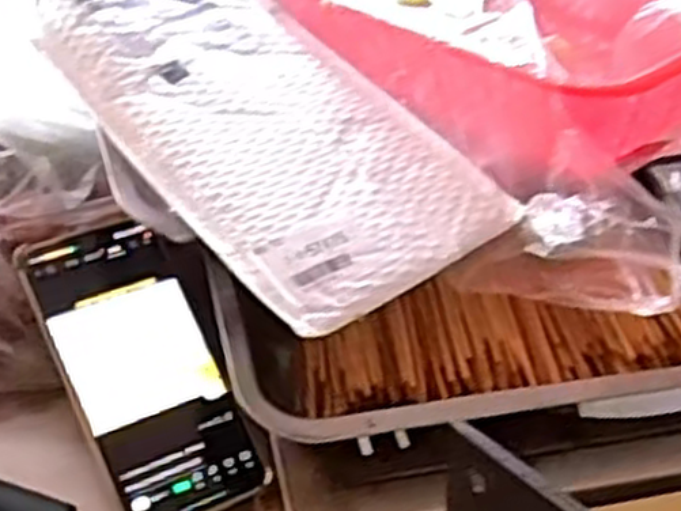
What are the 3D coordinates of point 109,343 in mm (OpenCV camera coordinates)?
(-120, 46, 537)

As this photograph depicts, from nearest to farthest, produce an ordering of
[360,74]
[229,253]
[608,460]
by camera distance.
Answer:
[229,253], [608,460], [360,74]

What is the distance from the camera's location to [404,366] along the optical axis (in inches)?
21.31

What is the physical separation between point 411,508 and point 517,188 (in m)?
0.173

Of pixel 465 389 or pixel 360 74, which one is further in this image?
pixel 360 74

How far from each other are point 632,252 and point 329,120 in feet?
0.590

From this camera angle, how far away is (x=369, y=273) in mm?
487

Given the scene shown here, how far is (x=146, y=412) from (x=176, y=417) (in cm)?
1.6

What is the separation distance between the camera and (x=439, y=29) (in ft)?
1.909

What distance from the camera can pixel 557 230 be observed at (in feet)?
1.631

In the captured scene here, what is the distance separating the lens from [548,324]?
0.576 meters

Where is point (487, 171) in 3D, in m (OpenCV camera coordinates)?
(0.078, -0.044, 0.553)

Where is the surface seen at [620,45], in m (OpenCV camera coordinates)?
(0.165, -0.124, 0.616)

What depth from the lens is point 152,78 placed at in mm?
562

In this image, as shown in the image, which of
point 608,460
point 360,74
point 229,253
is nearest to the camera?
point 229,253

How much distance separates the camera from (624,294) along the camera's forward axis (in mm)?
509

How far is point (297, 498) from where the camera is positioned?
506 millimetres

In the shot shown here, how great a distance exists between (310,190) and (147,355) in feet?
0.400

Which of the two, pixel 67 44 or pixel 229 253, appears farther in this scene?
pixel 67 44

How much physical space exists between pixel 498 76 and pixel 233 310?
181 millimetres

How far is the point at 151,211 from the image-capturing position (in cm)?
52.2

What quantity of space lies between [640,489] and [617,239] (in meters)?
0.115

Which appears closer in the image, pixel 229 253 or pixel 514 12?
pixel 229 253
